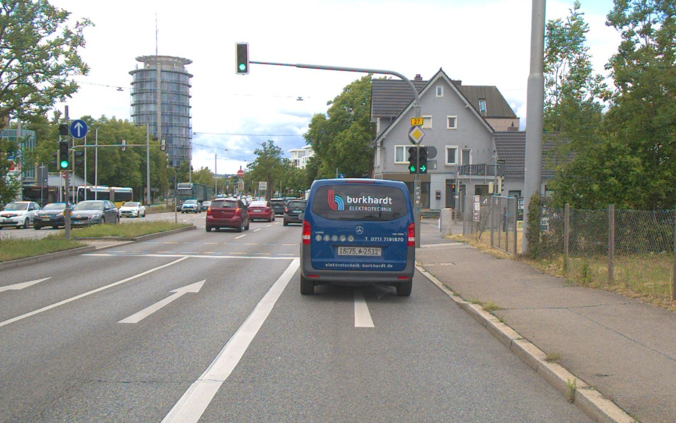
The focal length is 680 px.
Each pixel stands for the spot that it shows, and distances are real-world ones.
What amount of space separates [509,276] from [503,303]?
3896 mm

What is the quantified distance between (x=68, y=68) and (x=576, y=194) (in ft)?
41.5

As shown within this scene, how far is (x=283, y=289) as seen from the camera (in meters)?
12.0

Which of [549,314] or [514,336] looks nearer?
[514,336]

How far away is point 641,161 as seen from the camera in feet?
49.0

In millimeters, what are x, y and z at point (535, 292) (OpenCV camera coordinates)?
(3199, 1247, 10922)

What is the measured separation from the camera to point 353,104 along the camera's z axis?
246 ft

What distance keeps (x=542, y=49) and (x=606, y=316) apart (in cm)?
892

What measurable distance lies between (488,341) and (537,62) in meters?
9.82

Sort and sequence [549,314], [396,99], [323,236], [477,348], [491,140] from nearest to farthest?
[477,348] → [549,314] → [323,236] → [491,140] → [396,99]

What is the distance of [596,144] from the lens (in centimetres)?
1700

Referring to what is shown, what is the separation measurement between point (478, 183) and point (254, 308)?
4587 cm

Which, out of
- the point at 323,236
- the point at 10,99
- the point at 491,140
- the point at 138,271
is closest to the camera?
the point at 323,236

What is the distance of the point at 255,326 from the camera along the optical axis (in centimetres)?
832

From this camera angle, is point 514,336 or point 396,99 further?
point 396,99

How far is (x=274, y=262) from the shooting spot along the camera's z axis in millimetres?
17752

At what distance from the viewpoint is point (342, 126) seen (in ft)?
245

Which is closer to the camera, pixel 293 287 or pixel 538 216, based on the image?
pixel 293 287

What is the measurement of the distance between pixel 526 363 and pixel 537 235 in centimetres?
947

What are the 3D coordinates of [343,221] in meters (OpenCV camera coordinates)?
(0.08, 0.15, 10.21)

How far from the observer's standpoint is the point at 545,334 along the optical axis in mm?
7377

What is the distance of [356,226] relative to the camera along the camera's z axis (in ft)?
33.6

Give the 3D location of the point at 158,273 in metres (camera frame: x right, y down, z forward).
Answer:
(-3.82, 1.26, 14.58)
